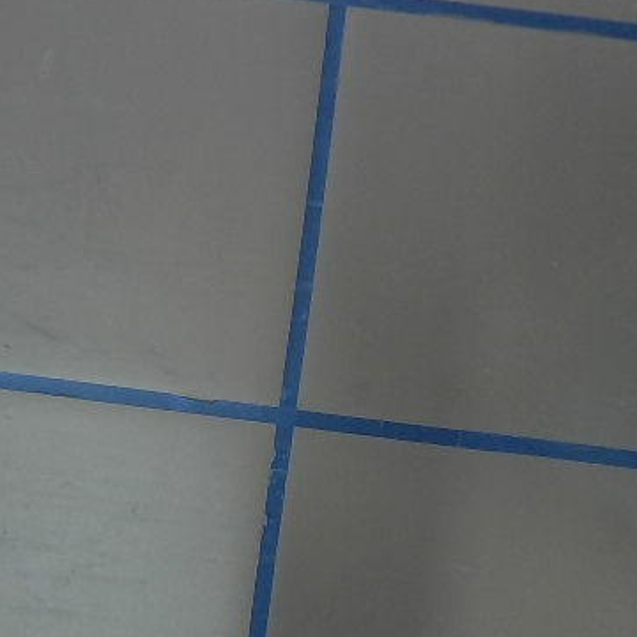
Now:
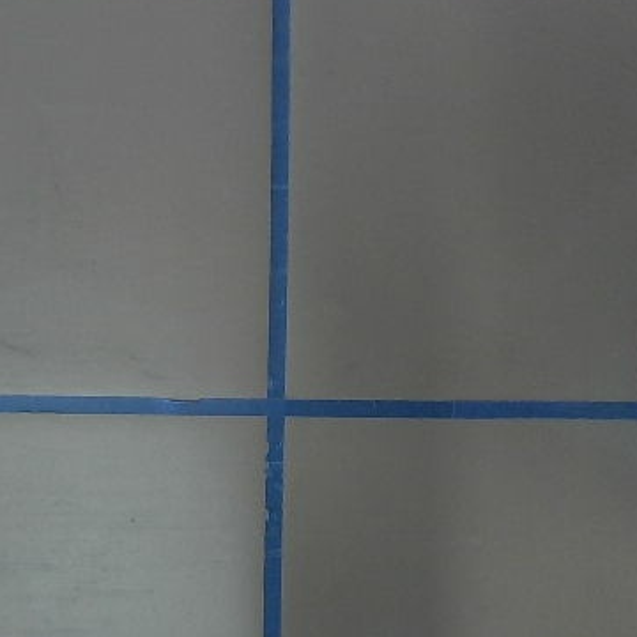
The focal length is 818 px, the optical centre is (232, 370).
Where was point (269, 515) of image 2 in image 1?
[268, 521]
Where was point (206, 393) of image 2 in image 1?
[219, 395]
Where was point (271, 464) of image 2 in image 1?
[275, 471]
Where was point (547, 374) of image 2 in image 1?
[553, 414]
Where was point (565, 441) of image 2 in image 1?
[563, 481]
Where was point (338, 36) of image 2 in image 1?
[388, 65]
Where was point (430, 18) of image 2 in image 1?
[478, 58]
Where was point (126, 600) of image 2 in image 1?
[118, 588]
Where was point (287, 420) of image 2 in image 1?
[296, 430]
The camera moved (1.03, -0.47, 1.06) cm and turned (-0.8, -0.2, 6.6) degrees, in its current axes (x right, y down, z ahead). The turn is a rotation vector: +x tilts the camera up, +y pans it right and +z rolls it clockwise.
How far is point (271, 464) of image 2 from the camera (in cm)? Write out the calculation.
Same point in image 1: (275, 471)
Lens distortion: small
With the camera's turn undone = (275, 471) rotated by (0.8, 0.2, -6.6) degrees = (288, 454)
Parallax in x = 288 − 271 = 17 px
Pixels from centre = 288 − 232 = 56 px
Depth = (focal length × move right − pixels from centre × move ahead) / parallax = (818 × 1.03 − 56 × 1.06) / 17 = (842.54 − 59.36) / 17 = 783.18 / 17 = 46.1 cm
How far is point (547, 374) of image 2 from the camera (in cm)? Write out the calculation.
Same point in image 1: (553, 414)
Lens distortion: small
With the camera's turn undone = (553, 414) rotated by (0.8, 0.2, -6.6) degrees = (558, 365)
Parallax in x = 558 − 547 = 11 px
Pixels from centre = 558 − 232 = 326 px
Depth = (focal length × move right − pixels from centre × move ahead) / parallax = (818 × 1.03 − 326 × 1.06) / 11 = (842.54 − 345.56) / 11 = 496.98 / 11 = 45.2 cm
